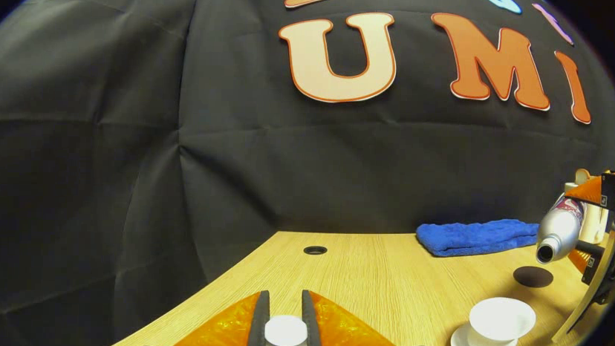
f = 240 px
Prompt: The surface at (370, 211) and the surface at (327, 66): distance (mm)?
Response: about 468 mm

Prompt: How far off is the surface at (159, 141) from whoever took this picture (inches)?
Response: about 21.3 in

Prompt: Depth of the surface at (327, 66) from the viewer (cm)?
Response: about 58.8 cm

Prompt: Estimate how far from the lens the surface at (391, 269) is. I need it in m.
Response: about 0.418 m

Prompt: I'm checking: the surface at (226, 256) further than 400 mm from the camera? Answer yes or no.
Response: yes

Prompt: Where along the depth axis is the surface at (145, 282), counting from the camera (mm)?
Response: about 439 mm

